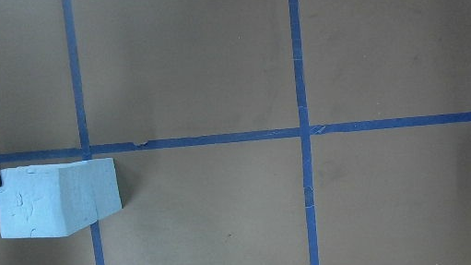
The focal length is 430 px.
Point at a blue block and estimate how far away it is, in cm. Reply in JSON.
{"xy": [46, 200], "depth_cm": 36.6}
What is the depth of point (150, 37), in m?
0.458
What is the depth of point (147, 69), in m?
0.463
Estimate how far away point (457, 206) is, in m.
0.473
